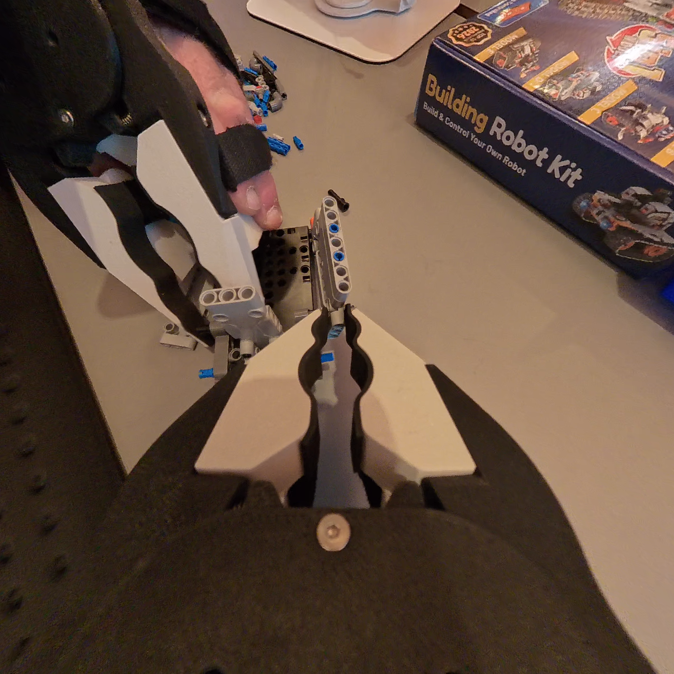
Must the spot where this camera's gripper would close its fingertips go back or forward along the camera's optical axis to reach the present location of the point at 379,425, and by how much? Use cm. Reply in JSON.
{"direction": "back", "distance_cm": 7.9}

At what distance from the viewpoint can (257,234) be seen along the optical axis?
6.22 inches

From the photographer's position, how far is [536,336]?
0.186 m

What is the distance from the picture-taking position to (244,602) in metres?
0.042

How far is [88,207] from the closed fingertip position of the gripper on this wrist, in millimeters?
126

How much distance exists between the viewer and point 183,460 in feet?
0.212

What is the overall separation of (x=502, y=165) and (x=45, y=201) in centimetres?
28.8

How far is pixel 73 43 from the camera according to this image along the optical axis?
0.318ft

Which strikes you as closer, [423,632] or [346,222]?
[423,632]

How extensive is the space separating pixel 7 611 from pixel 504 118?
1.302 ft

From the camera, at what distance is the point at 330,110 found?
0.280 metres

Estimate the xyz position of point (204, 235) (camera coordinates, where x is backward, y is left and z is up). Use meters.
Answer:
(-0.130, 0.061, 0.047)

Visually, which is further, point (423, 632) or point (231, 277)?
point (231, 277)

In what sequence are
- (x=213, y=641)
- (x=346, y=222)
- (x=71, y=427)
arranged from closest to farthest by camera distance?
(x=213, y=641) < (x=71, y=427) < (x=346, y=222)

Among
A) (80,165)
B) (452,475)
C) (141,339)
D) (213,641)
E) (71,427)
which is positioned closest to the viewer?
(213,641)

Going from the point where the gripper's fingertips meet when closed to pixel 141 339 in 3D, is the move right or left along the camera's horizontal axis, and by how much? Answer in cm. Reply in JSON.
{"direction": "left", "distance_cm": 13.9}

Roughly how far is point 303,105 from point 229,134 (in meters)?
0.221

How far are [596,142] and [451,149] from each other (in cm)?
11.1

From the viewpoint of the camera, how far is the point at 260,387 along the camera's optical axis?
8.5 centimetres

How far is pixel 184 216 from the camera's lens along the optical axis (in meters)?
0.126

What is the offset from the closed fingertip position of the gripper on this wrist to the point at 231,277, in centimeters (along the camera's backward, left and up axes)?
(1.3, 5.2, 1.5)

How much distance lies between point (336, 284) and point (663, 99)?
9.38 inches

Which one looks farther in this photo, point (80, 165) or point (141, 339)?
point (141, 339)

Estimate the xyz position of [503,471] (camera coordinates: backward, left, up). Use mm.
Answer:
(-64, -37, -30)

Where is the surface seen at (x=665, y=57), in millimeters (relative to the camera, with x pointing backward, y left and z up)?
(-186, -216, 184)

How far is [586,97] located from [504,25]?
0.303 feet

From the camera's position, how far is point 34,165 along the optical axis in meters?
0.125
